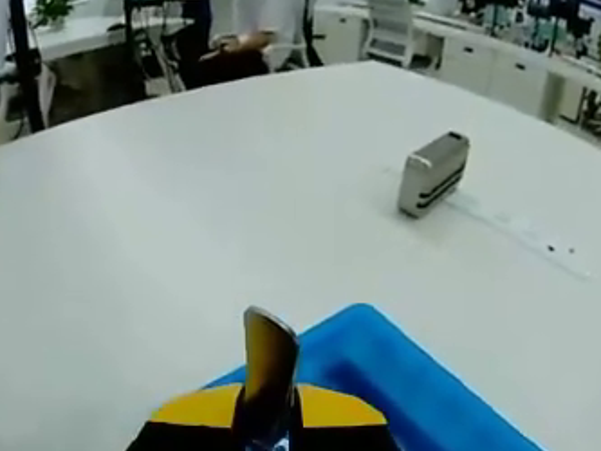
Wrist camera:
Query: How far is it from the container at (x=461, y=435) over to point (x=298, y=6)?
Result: 6.9 feet.
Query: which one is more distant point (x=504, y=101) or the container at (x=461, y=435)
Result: Point (x=504, y=101).
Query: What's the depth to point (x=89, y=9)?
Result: 10.5 feet.
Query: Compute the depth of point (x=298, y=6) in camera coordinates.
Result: 6.0 feet.
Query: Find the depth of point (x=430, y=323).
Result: 0.9 feet.
